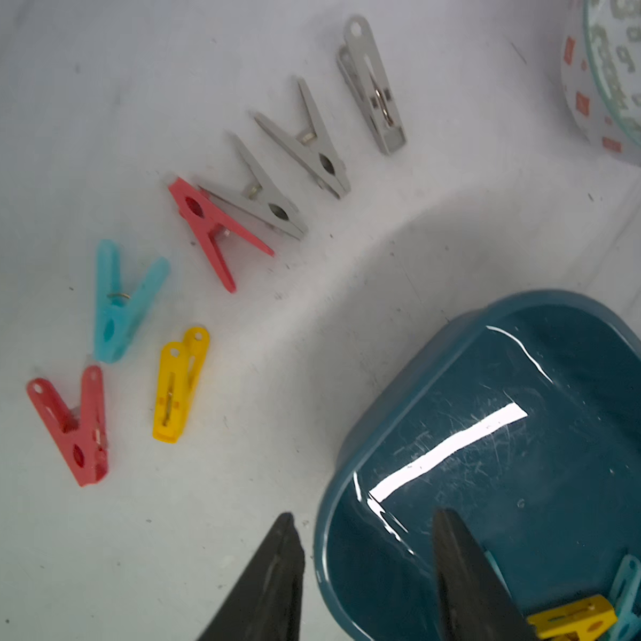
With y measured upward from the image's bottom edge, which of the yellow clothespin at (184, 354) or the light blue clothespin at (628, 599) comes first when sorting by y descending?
the yellow clothespin
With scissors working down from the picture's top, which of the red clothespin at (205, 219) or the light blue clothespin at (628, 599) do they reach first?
the red clothespin
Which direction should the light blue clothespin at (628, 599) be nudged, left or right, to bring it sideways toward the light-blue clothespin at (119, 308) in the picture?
left
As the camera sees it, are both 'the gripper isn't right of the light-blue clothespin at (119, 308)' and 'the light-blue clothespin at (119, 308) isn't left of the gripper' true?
no
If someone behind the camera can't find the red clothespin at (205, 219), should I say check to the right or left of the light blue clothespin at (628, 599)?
left
